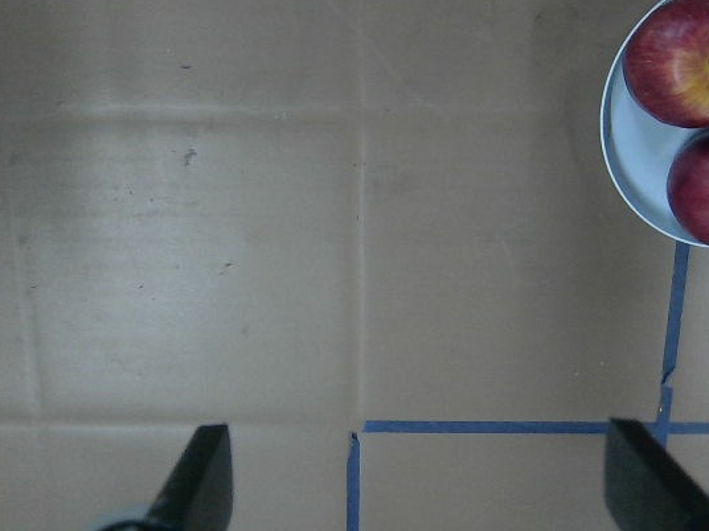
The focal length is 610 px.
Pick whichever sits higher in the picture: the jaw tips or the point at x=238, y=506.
The jaw tips are higher in the picture.
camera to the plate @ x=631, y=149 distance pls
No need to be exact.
It's about 16 in away.
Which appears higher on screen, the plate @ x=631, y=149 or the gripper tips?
The plate @ x=631, y=149 is higher in the picture.
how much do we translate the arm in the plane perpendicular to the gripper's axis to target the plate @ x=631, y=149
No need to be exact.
Needs 7 in to the right and 3 in up to point at the plate @ x=631, y=149.
